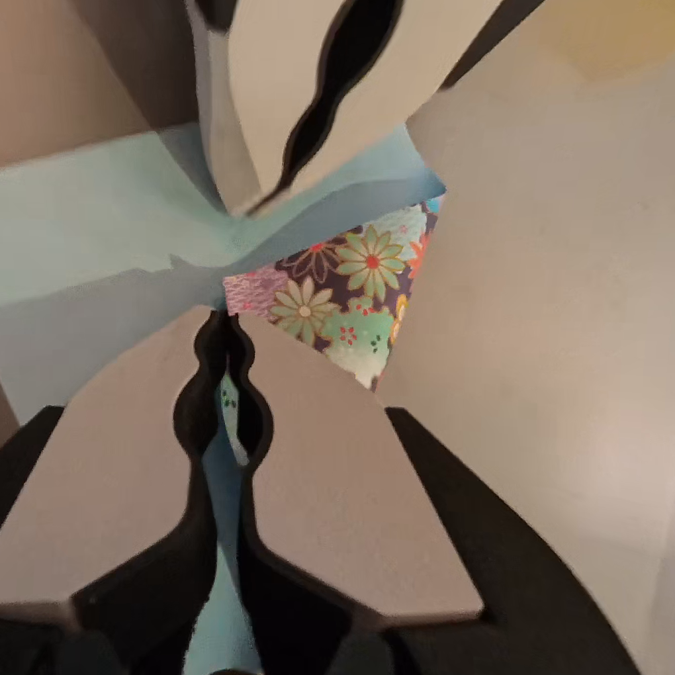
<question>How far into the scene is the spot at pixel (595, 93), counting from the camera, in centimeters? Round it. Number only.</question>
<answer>27</answer>
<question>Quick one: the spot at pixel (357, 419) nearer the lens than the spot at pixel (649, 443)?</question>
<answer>Yes.</answer>
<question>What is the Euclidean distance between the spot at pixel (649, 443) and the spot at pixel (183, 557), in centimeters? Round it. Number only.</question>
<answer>30</answer>
